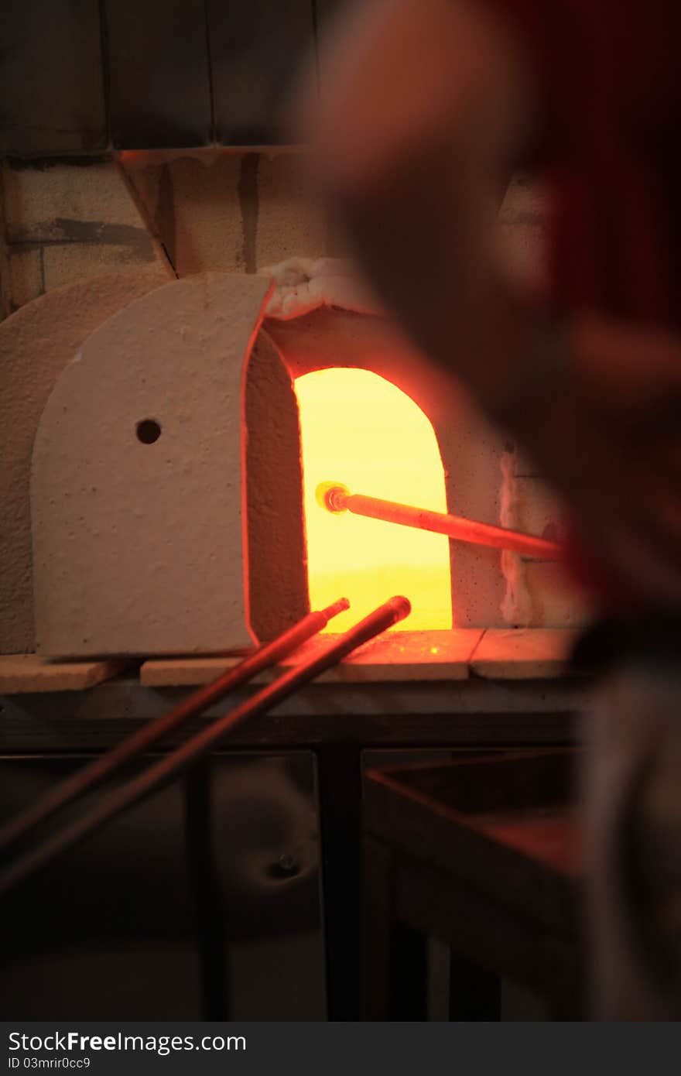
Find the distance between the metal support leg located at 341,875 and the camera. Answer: 2.29 m
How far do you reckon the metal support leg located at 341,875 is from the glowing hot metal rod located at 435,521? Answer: 0.55 m
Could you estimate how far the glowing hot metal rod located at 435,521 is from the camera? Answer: 2.44 m
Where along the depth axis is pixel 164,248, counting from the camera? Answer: 2.55 m
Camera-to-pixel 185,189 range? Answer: 2.56 m
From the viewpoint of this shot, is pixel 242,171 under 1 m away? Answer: No
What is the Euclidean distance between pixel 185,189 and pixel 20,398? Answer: 0.45 m
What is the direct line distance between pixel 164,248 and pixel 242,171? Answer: 0.18 m
